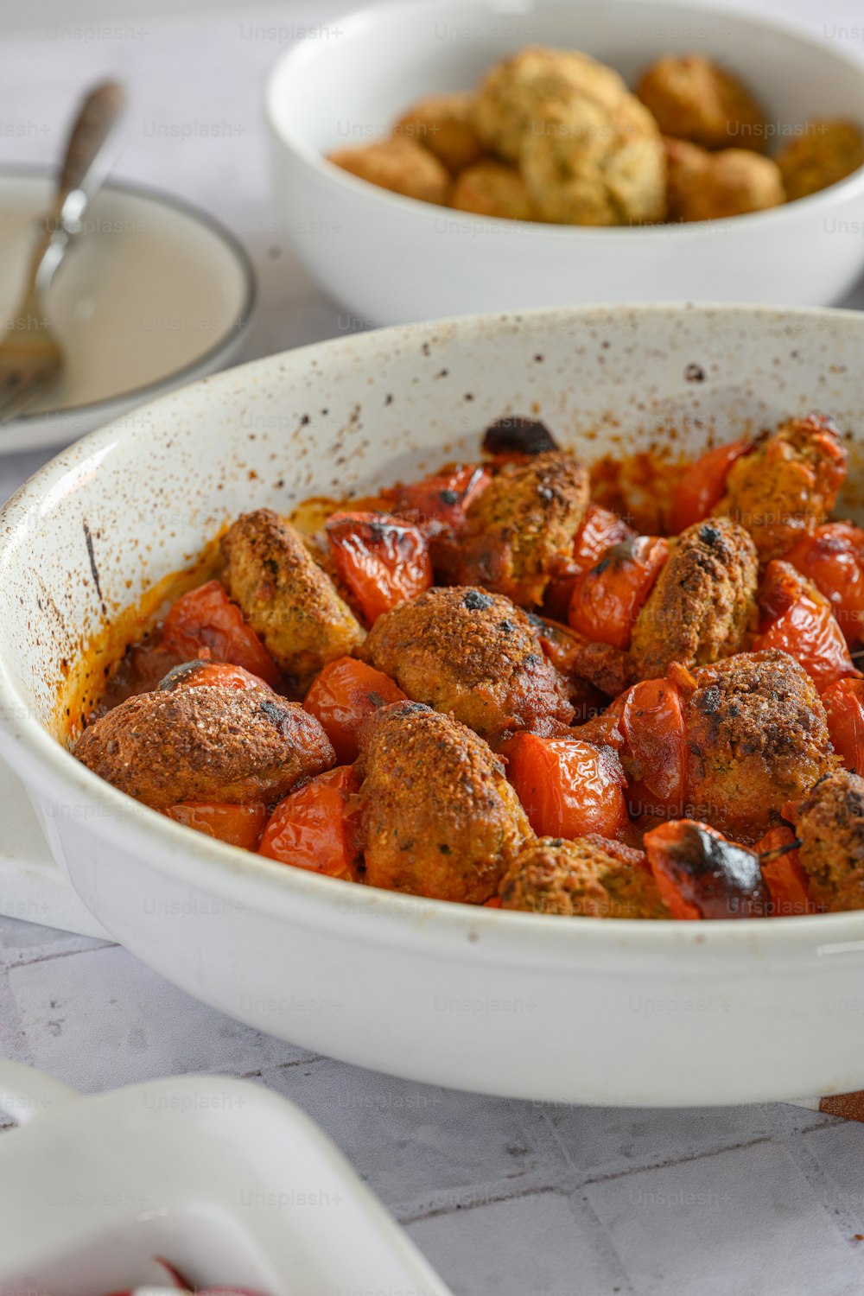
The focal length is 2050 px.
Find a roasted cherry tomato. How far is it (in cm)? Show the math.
Location: (649, 746)
Opposite edges: (640, 682), (659, 814)
Span in the image = √((659 − 640)² + (814 − 682)²) = 133 px
Real span ≈ 3.4 cm
Distance = focal length × real span / span in the image = 2050 × 3.4 / 133 = 52.4 cm
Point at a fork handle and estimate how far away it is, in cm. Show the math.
Location: (88, 152)
Opposite edges: (66, 231), (113, 82)
Span in the image = √((113 − 66)² + (231 − 82)²) = 156 px
Real span ≈ 6.4 cm
Distance = focal length × real span / span in the image = 2050 × 6.4 / 156 = 84.1 cm
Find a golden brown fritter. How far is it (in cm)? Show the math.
Location: (205, 746)
Opposite edges: (75, 748), (329, 743)
Span in the image = √((329 − 75)² + (748 − 743)²) = 254 px
Real span ≈ 6.2 cm
Distance = focal length × real span / span in the image = 2050 × 6.2 / 254 = 50.0 cm
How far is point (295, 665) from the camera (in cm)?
55.9
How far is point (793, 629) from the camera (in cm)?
55.6
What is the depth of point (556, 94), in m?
0.748
